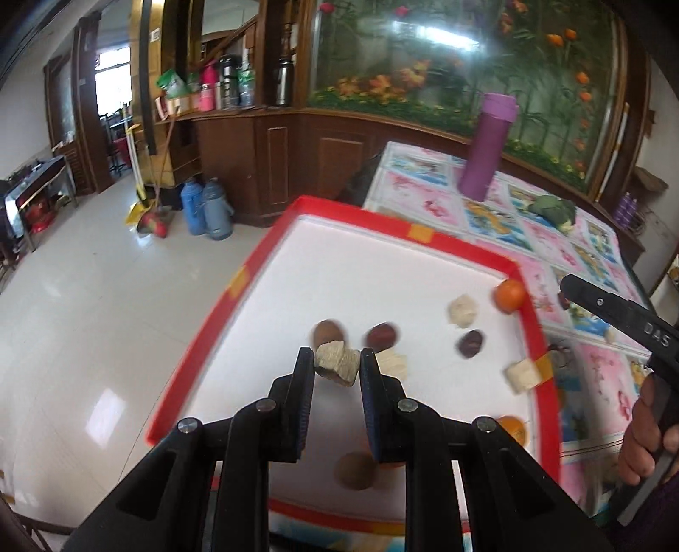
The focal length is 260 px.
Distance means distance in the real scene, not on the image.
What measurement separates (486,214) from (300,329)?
0.396 metres

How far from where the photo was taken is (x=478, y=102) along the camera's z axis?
95.7 cm

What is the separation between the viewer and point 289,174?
1.429 m

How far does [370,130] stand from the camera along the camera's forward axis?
3.803 feet

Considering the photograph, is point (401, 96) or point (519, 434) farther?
point (401, 96)

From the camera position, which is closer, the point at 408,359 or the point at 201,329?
the point at 201,329

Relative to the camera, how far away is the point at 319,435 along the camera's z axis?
0.137 m

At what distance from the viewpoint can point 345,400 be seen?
156 millimetres

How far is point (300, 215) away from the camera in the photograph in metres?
0.280

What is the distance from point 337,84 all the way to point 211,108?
774mm

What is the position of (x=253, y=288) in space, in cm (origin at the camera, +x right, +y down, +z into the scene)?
(-6.8, 0.1, 20.7)

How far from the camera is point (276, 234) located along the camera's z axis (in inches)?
9.29

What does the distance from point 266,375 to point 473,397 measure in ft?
0.495

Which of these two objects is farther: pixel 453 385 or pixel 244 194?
pixel 244 194

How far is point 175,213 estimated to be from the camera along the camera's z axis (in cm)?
170.2

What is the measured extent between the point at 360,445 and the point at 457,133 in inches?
56.83

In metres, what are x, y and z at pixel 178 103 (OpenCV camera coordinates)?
(-0.999, -1.162, 1.117)
